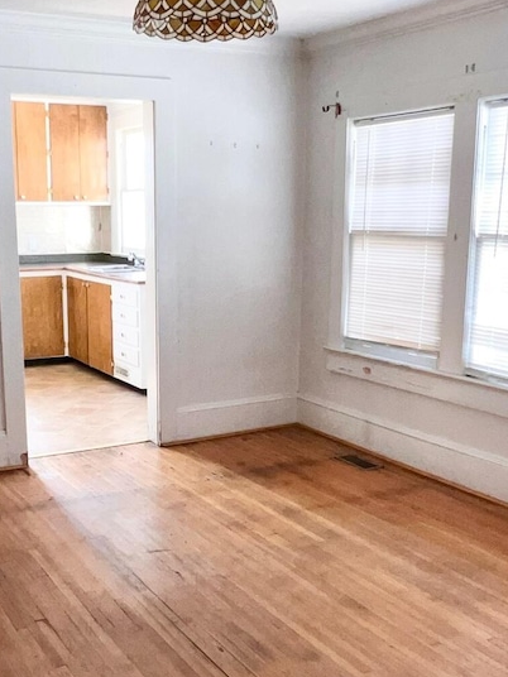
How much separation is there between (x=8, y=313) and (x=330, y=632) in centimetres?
277

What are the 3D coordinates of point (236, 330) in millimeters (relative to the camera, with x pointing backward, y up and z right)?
(-5711, 53, -119)

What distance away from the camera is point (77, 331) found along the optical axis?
7961 millimetres

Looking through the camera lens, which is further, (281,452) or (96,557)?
(281,452)

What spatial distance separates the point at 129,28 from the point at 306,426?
2.86m

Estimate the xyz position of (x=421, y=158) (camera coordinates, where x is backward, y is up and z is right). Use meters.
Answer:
(-4.89, 1.02, 0.95)

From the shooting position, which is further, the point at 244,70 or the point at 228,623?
the point at 244,70

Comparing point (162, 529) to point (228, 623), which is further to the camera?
point (162, 529)

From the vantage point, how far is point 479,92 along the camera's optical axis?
4445 millimetres

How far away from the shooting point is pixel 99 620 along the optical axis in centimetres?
309

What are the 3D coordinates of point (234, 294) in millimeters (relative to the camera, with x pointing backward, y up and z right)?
(-5673, 291, -135)

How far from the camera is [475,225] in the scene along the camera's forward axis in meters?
4.54

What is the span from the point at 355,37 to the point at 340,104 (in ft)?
1.32

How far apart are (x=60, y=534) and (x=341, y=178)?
116 inches

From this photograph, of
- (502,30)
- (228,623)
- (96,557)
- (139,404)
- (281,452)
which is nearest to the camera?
(228,623)

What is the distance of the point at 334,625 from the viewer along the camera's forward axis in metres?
3.11

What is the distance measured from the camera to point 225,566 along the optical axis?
3.62 meters

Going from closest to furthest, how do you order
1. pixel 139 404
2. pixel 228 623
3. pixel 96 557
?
pixel 228 623, pixel 96 557, pixel 139 404

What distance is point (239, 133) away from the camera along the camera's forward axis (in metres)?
5.55

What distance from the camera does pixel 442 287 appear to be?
477 cm

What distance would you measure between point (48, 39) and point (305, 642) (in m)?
3.63

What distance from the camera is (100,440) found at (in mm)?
5600

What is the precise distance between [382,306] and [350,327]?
0.35m
